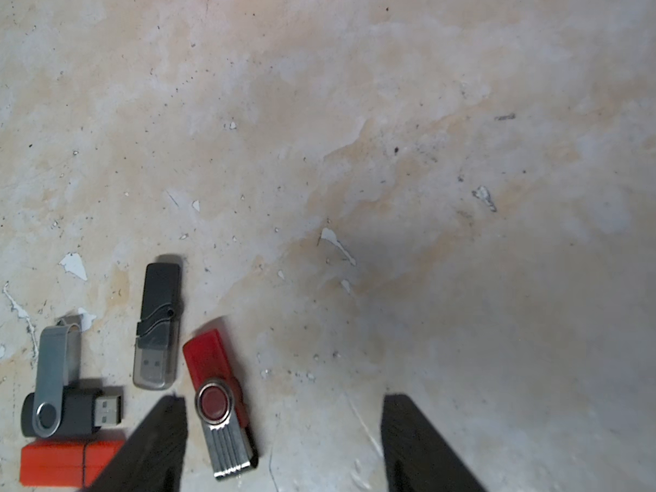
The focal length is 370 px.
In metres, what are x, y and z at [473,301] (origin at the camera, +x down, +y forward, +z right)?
(0.020, 0.163, 0.057)

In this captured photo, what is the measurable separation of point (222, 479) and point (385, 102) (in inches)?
6.76

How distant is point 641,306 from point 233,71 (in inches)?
7.82

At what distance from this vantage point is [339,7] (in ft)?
0.610

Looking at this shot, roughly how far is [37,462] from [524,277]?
0.767 ft

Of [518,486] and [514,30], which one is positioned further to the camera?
[514,30]

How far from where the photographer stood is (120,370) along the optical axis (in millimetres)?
175

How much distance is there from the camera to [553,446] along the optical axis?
15.4cm

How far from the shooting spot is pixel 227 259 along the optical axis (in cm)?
17.5

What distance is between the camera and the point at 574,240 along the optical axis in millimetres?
162

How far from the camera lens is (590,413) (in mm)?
154

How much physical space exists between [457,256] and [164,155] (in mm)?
152

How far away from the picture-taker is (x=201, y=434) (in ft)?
0.548

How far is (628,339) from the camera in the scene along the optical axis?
0.513ft

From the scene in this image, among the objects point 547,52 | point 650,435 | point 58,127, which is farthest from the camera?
point 58,127

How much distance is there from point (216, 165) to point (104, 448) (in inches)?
5.40

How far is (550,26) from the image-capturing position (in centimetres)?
17.4

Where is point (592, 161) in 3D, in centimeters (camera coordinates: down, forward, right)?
(-3.3, 16.5, 10.4)

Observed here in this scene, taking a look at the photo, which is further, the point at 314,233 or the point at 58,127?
the point at 58,127

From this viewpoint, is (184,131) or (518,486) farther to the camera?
(184,131)

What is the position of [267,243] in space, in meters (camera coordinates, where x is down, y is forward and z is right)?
(-0.002, 0.174, -0.030)

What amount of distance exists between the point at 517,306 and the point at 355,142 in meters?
0.091

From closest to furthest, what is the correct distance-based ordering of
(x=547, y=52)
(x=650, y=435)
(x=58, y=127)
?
(x=650, y=435), (x=547, y=52), (x=58, y=127)
